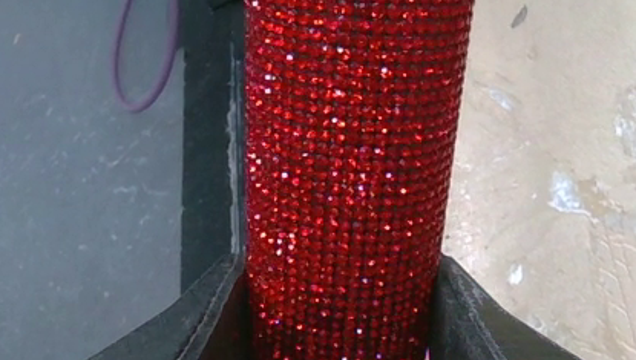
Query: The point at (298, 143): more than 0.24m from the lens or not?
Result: no
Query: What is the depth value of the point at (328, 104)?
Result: roughly 0.103m
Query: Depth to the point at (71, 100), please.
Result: roughly 0.594m
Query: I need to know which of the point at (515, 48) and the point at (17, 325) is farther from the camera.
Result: the point at (17, 325)
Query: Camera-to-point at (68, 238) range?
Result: roughly 0.533m
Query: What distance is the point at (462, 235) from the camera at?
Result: roughly 0.355m
